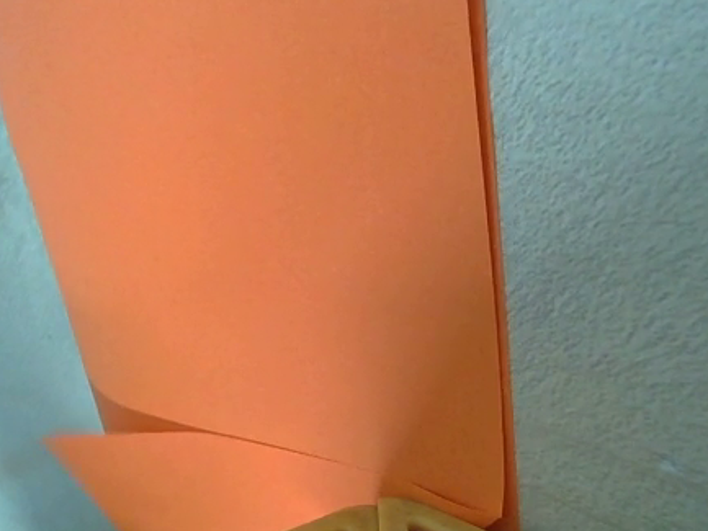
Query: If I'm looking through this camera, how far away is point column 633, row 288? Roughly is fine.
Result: That's 6 cm.
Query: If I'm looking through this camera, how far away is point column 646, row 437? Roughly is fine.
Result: That's 6 cm.
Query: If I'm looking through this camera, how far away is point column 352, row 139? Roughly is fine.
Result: That's 8 cm.
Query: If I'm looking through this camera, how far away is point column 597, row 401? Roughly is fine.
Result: That's 7 cm.
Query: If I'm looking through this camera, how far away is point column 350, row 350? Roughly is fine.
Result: That's 8 cm.
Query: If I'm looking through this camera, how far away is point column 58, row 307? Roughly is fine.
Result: That's 15 cm.
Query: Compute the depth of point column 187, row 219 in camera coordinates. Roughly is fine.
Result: It's about 10 cm away.
